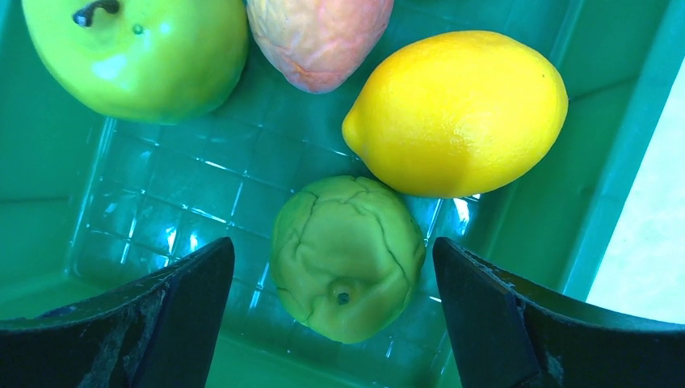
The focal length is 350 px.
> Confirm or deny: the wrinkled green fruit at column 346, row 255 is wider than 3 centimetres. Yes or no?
yes
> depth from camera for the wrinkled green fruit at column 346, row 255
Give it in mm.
about 122 millimetres
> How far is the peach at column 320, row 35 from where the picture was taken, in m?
about 0.129 metres
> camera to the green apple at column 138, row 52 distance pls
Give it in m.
about 0.117 metres
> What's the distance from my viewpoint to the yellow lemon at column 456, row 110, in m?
about 0.122 metres
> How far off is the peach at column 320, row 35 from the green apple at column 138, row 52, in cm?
about 6.3 centimetres
